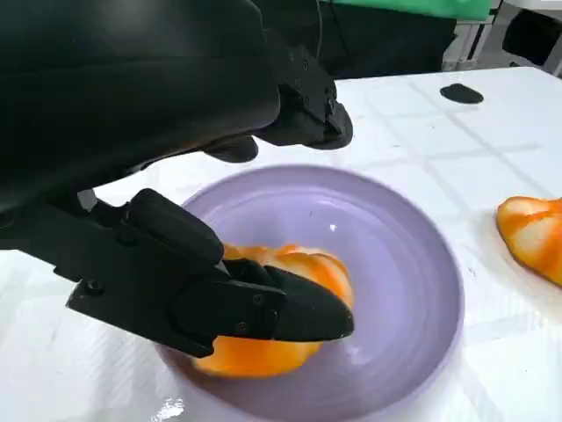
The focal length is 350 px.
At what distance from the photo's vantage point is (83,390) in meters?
0.186

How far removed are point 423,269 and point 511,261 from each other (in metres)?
0.080

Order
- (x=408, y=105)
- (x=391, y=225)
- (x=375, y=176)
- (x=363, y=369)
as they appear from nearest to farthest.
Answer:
(x=363, y=369), (x=391, y=225), (x=375, y=176), (x=408, y=105)

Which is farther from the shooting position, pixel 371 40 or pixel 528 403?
pixel 371 40

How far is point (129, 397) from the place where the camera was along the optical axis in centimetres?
18.4

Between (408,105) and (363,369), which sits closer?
(363,369)

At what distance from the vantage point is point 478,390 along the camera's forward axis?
192 millimetres

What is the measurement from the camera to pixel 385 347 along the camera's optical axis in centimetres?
20.5

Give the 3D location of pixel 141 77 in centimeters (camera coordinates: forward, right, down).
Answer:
(6.0, -2.5, -2.4)

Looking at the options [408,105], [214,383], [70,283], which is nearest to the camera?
[214,383]

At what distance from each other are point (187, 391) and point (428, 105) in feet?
1.443

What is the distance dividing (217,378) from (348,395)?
6.9cm

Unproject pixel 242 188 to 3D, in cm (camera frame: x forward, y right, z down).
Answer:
(28.2, -3.5, -1.9)

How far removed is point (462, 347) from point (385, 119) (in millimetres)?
296

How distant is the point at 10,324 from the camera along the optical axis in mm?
212

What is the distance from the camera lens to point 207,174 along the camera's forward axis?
329 mm

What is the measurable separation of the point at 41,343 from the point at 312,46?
0.620 meters

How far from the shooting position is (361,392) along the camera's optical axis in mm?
181

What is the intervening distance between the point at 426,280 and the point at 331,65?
553 millimetres

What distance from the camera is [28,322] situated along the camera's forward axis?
213mm

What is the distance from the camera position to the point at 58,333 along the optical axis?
209 mm

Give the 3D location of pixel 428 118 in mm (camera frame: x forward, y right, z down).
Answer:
(434, 181, -119)

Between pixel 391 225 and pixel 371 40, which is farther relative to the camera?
pixel 371 40
